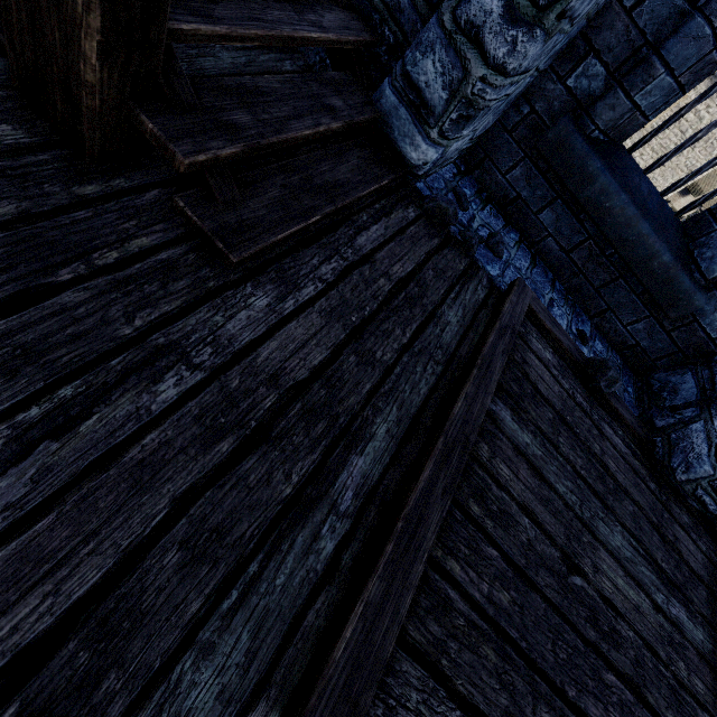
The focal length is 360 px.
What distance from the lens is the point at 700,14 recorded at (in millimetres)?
2180

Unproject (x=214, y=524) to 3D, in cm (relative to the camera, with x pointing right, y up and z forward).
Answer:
(-44, -51, 110)

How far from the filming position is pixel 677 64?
92.8 inches

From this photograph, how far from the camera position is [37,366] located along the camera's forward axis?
1012 millimetres

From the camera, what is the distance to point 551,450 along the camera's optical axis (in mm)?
2131

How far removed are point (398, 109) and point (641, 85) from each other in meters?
1.75

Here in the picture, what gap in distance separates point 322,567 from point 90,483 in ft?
2.47

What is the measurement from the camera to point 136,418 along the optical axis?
1.09 metres

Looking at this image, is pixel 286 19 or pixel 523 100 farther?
pixel 523 100

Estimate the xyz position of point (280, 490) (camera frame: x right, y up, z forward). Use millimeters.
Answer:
(-271, -458, 1248)

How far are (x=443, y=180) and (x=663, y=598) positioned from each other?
3225mm

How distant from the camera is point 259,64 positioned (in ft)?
7.22

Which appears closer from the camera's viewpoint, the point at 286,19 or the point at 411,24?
the point at 286,19

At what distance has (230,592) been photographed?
1059 mm

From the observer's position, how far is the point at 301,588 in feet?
3.81

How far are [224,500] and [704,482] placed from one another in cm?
326

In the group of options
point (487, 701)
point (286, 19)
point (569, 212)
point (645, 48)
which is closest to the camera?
point (487, 701)

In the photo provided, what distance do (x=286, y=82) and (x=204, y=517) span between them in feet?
6.64

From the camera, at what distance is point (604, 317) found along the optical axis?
11.4 feet

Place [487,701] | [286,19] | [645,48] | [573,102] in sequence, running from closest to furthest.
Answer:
[487,701] < [286,19] < [645,48] < [573,102]

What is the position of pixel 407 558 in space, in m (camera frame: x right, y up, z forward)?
(0.17, -0.71, 1.28)

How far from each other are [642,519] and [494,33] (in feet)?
9.96

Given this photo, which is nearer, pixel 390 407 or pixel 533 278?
pixel 390 407
